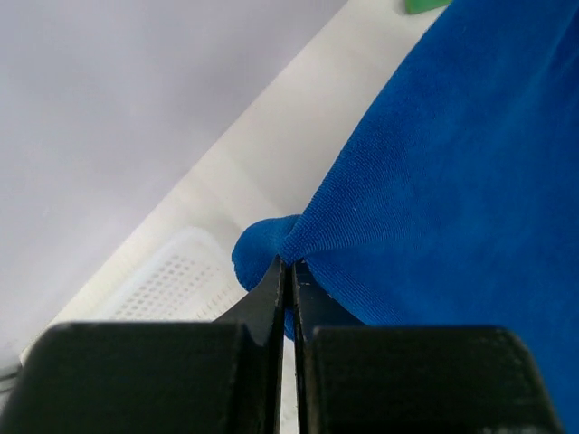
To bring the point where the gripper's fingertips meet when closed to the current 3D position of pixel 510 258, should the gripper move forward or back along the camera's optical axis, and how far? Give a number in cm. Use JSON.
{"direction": "forward", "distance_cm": 12.5}

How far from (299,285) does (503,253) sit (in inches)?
9.27

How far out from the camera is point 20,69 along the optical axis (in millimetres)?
260

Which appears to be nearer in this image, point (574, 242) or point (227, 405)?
point (227, 405)

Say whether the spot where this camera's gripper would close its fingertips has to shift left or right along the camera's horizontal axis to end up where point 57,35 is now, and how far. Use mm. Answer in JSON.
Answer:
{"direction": "left", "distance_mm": 175}

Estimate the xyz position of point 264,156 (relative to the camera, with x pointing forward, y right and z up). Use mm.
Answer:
(445, -34, 79)

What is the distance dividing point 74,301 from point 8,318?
0.08 m

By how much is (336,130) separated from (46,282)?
0.43 metres

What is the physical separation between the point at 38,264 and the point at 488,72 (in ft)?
1.67

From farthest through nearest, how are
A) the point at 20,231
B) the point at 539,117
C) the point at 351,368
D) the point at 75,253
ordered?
the point at 75,253 → the point at 20,231 → the point at 539,117 → the point at 351,368

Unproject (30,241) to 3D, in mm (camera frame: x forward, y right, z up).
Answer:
(392, -297, -27)

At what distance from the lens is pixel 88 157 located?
36.2 cm

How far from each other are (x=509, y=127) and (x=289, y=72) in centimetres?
28.9

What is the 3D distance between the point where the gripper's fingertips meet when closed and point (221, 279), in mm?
309

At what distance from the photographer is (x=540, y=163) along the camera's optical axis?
26.9cm

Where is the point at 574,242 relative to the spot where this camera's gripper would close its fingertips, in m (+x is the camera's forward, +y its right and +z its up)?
(0.129, 0.232, -0.002)

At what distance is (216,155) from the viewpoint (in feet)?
1.54

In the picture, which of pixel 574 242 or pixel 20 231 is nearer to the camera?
pixel 574 242

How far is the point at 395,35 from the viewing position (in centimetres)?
41.3

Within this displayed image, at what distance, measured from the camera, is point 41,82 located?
0.28 m

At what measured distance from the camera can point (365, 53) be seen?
1.382 ft

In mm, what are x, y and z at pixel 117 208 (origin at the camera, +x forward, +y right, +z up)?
(449, -225, 13)

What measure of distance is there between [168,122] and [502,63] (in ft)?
1.08

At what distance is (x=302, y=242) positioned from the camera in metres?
0.14

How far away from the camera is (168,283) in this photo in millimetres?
452

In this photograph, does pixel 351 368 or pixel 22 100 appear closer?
pixel 351 368

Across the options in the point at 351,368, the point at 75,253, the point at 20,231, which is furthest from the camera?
the point at 75,253
